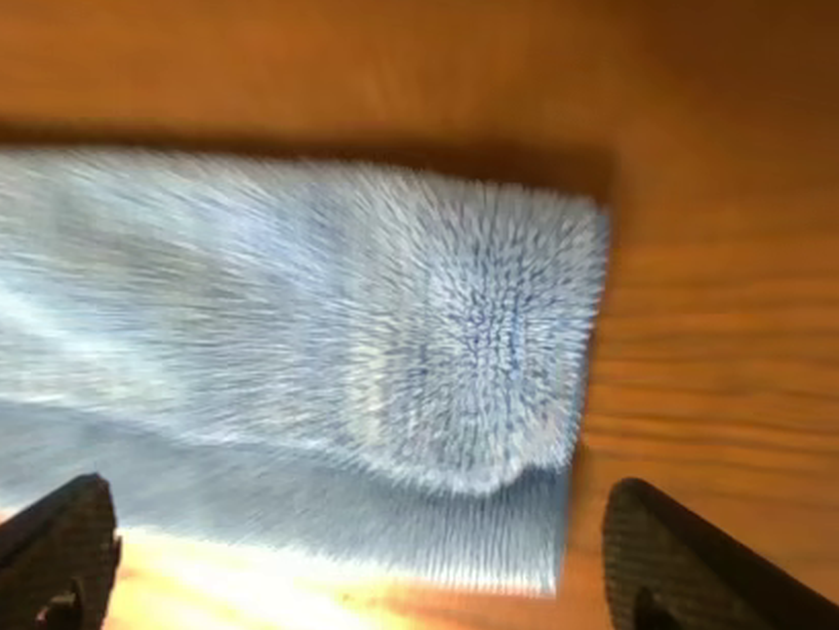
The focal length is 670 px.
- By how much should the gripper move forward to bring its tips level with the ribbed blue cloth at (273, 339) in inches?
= 3.7
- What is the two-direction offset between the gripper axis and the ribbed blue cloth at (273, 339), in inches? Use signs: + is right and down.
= (-0.9, 0.8)
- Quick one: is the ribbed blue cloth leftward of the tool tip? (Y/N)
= Y
